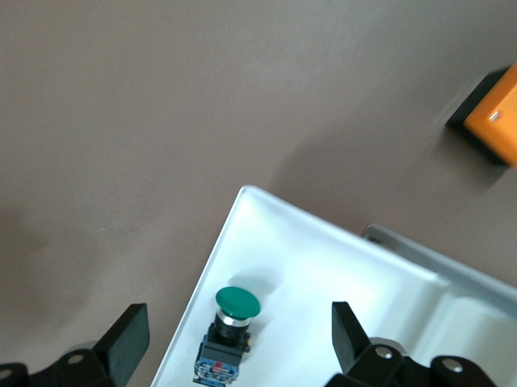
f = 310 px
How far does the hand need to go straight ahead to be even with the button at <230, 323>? 7.7 centimetres
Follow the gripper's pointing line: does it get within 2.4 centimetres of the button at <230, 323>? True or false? false
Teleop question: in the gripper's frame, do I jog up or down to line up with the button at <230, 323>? down
